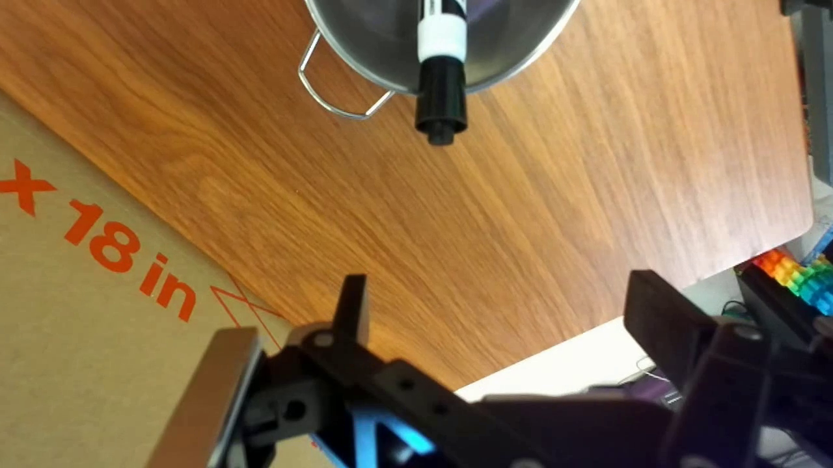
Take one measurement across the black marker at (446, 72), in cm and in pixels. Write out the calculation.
Actual size: about 1.4 cm
Edge pixels: (420, 72), (464, 72)
Apparent size = 464 - 420 = 44 px
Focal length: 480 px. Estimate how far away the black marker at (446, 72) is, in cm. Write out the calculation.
Depth = focal length * actual size / apparent size = 480 * 1.4 / 44 = 15.3 cm
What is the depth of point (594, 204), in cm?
30.0
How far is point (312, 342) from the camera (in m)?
0.111
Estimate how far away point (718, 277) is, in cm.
146.2
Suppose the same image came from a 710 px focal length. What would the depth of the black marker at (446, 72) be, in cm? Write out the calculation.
Depth = focal length * actual size / apparent size = 710 * 1.4 / 44 = 22.6 cm
